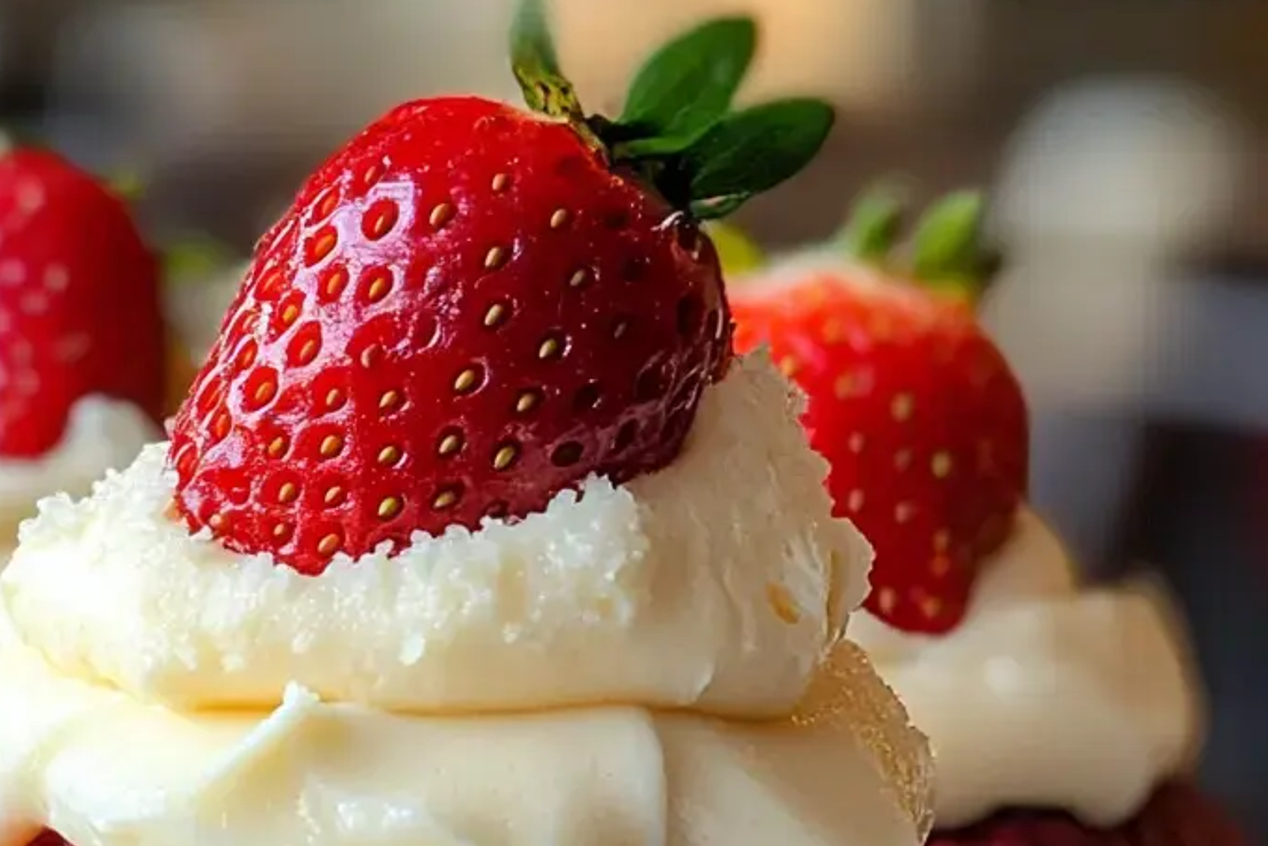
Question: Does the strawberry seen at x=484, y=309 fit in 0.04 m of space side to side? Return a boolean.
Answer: true

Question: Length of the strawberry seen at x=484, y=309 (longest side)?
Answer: approximately 0.047 m

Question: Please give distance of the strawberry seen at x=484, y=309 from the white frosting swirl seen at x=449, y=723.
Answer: approximately 0.026 m

